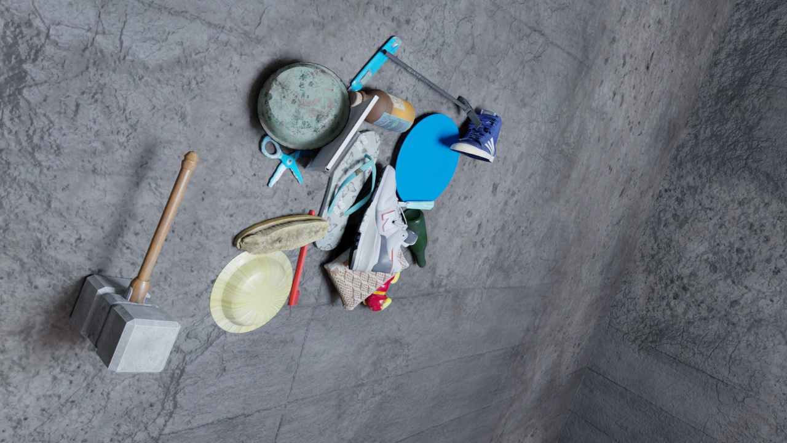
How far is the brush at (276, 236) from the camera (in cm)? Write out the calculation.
Edges: (234, 242), (329, 225)
Real size across the line of sight ≈ 18.5 cm
Size in pixels = √((329 − 234)² + (242 − 225)²) = 97 px
Focal length ≈ 560 px
Distance = focal length × real size ÷ size in pixels = 560 × 18.5 ÷ 97 = 106.8 cm
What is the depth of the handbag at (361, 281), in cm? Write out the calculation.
Edges: (339, 295), (402, 252)
Real size across the line of sight ≈ 17.1 cm
Size in pixels = √((402 − 339)² + (295 − 252)²) = 76 px
Distance = focal length × real size ÷ size in pixels = 560 × 17.1 ÷ 76 = 126.0 cm
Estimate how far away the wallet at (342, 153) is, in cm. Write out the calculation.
Edges: (360, 133), (326, 174)
Real size across the line of sight ≈ 10.1 cm
Size in pixels = √((360 − 326)² + (174 − 133)²) = 53 px
Distance = focal length × real size ÷ size in pixels = 560 × 10.1 ÷ 53 = 106.7 cm
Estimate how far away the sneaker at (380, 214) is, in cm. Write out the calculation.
Edges: (391, 166), (350, 269)
Real size across the line of sight ≈ 23.7 cm
Size in pixels = √((391 − 350)² + (269 − 166)²) = 111 px
Distance = focal length × real size ÷ size in pixels = 560 × 23.7 ÷ 111 = 119.6 cm
